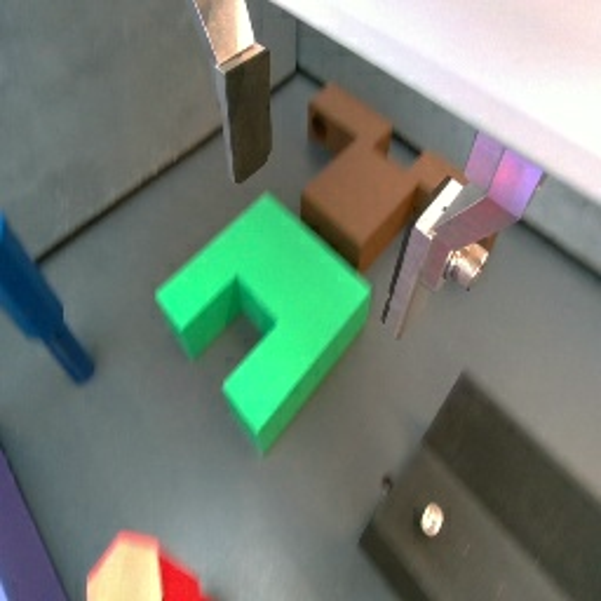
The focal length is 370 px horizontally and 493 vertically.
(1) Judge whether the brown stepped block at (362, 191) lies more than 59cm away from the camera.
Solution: No.
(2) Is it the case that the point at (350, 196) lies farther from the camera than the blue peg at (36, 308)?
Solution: Yes.
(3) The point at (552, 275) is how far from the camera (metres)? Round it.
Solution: Roughly 0.28m.
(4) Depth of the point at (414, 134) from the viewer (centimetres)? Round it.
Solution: 34cm from the camera.
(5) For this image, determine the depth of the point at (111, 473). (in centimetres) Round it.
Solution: Somewhere near 22cm.
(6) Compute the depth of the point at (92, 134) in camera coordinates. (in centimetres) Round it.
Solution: Looks like 30cm.
